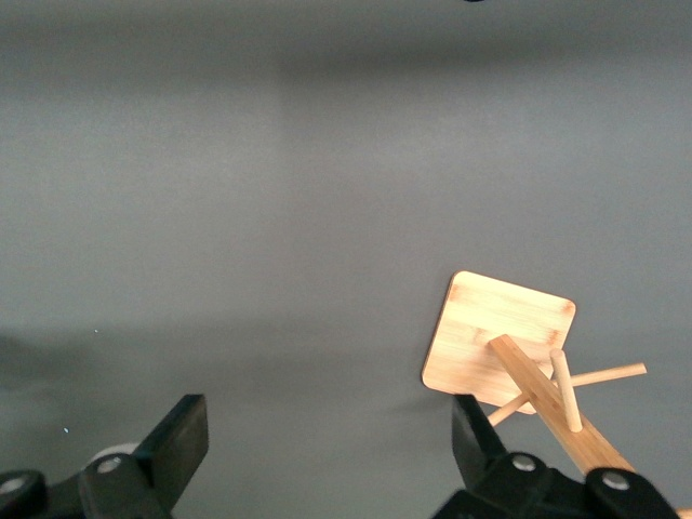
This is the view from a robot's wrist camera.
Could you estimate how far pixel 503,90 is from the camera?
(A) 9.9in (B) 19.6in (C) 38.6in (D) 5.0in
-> B
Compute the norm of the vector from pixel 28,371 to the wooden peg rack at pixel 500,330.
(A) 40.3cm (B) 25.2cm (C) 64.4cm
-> C
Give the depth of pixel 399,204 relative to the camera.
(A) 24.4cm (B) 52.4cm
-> B
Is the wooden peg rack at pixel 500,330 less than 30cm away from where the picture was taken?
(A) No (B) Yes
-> A
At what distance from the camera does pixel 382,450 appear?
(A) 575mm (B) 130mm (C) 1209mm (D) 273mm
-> A
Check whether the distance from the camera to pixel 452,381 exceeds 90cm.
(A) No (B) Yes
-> A
